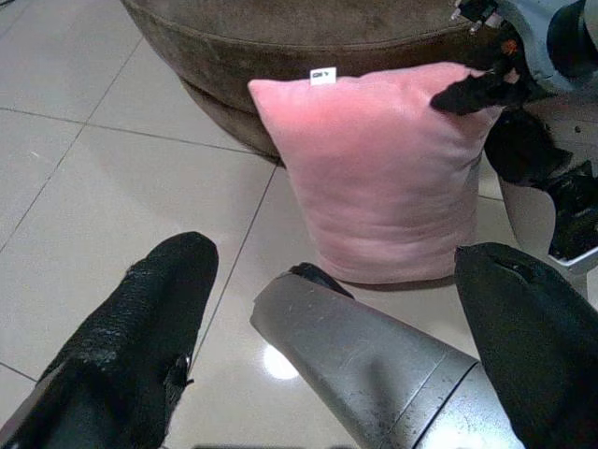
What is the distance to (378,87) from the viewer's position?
392 mm

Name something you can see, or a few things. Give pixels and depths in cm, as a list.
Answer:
- pillow (392,177): 43.9 cm

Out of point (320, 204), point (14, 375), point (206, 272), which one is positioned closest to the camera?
point (206, 272)

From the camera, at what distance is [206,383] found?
2.113 feet

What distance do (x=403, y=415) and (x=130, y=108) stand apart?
1004mm

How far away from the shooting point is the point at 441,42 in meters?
0.411

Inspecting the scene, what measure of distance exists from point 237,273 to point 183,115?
0.439 metres

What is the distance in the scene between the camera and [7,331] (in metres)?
0.767

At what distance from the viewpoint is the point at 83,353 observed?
0.190 feet

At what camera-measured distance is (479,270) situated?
0.301 ft

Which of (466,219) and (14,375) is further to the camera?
(14,375)

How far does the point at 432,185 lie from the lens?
44.1cm

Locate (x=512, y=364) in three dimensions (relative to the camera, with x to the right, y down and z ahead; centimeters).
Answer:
(4.2, 2.9, 7.6)

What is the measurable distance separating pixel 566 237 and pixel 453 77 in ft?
0.800

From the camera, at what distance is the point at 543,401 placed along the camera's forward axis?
0.225ft

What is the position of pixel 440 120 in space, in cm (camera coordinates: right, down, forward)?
(13.9, -10.5, 38.8)

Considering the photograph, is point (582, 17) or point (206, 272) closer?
point (206, 272)

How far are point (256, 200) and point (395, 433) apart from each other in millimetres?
644
